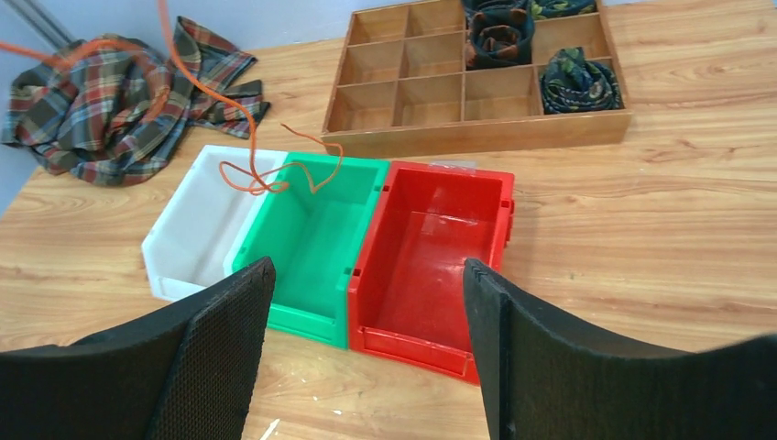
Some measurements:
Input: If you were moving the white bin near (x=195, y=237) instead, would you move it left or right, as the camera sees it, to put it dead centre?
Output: right
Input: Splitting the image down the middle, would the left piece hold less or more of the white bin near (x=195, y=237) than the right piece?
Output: more
